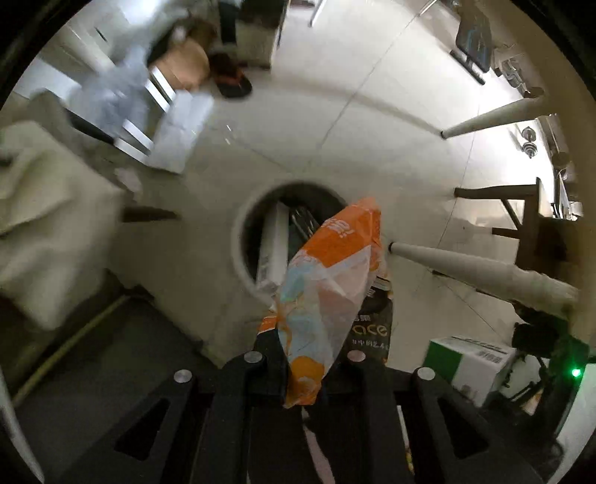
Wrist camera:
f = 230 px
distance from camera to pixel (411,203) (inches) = 29
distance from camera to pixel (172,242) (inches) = 23
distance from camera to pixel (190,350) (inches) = 23
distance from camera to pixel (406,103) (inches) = 27
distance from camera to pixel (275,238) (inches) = 17
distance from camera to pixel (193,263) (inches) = 24
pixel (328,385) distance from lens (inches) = 3
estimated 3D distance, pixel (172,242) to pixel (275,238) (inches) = 14
